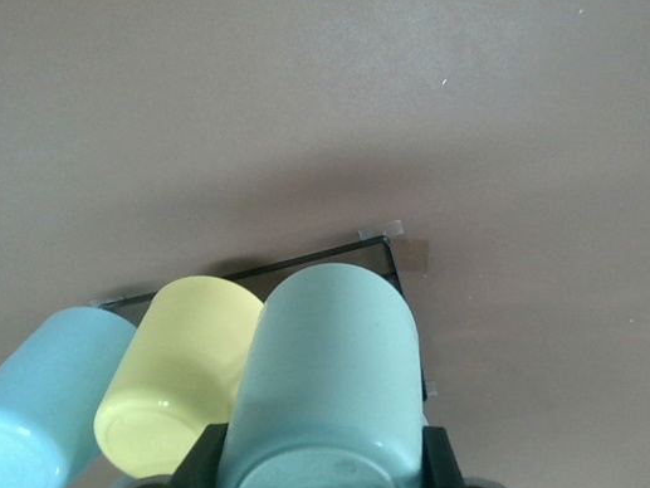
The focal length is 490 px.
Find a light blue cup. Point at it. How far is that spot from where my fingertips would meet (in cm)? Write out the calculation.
Where the fingertips would meet: pixel (329, 449), depth ~ 16.4 cm
Light blue cup: pixel (24, 428), depth ~ 21.0 cm
Ahead = object depth - fingertip depth = 21.0 - 16.4 = 4.6 cm
Right of the fingertips ~ -13.6 cm
Down from the fingertips ~ 0.8 cm
Distance = sqrt(ahead**2 + right**2 + down**2) = sqrt(4.6**2 + (-13.6)**2 + 0.8**2) = 14.4 cm
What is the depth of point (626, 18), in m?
0.291
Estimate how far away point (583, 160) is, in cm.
31.9
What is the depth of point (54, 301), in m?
0.361
